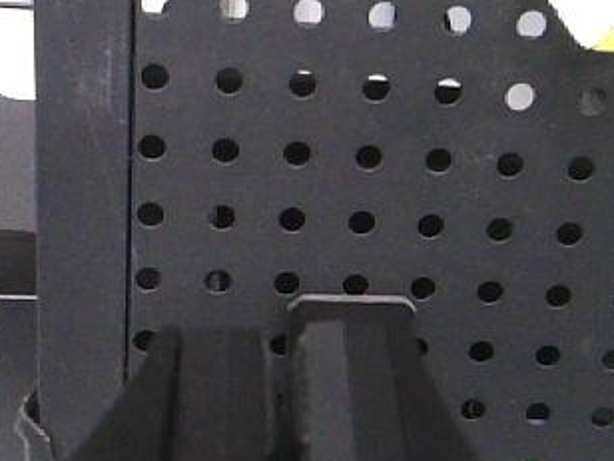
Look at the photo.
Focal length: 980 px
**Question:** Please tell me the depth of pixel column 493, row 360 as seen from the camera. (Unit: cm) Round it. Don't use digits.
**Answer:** Twenty-four centimetres

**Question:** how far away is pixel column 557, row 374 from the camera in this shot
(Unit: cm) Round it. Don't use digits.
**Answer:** Twenty-four centimetres

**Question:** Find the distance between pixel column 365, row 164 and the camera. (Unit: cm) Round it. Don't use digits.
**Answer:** Twenty-two centimetres

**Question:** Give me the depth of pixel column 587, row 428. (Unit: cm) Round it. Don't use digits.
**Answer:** Twenty-five centimetres

